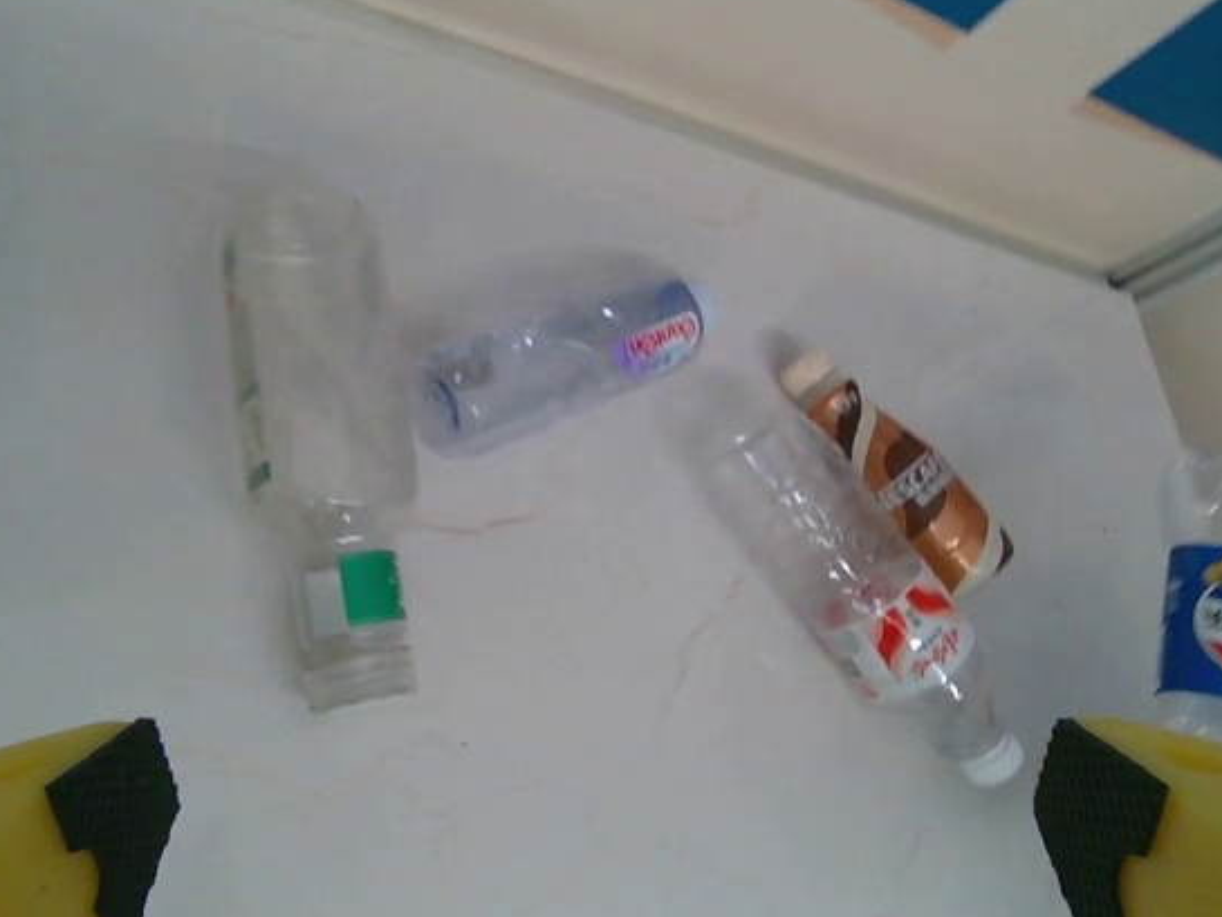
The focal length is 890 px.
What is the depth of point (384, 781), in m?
0.35
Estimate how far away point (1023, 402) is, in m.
0.67
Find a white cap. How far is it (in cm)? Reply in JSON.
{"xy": [994, 767], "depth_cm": 45.5}
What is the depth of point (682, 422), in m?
0.49
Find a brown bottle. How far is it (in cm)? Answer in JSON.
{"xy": [945, 521], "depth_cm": 48.9}
